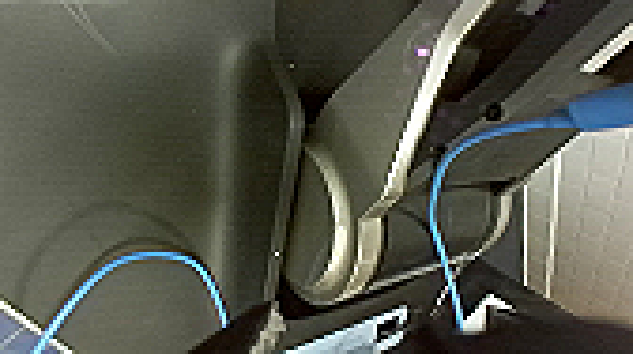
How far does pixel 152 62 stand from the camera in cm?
19.7

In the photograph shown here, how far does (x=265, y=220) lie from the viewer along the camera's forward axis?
0.238 meters

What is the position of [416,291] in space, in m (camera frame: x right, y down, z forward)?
(0.130, 0.131, 0.419)

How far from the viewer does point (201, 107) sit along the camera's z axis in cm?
22.0

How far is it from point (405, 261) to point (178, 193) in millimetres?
160

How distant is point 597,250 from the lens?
48.85 inches

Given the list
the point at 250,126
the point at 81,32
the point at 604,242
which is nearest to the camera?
the point at 81,32

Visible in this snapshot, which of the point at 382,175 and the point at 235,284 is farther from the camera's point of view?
the point at 235,284

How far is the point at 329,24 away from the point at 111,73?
169 millimetres

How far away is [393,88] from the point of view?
0.178 metres

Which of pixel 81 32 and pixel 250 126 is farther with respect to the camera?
pixel 250 126

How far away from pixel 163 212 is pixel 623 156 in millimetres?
1145

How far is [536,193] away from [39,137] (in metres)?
1.489

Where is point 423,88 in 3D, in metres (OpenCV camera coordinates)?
(0.055, -0.048, 0.166)

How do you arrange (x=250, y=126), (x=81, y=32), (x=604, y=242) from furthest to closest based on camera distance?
(x=604, y=242)
(x=250, y=126)
(x=81, y=32)

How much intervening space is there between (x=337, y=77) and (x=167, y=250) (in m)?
0.194

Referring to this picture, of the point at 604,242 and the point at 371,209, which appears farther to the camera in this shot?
the point at 604,242

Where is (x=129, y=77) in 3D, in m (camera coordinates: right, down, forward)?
(-0.104, -0.063, 0.193)

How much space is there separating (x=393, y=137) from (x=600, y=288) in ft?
5.641

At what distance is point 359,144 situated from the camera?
0.193 meters

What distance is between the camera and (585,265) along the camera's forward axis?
4.434 ft

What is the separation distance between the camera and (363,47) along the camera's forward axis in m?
0.300

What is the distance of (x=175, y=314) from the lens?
0.254 m
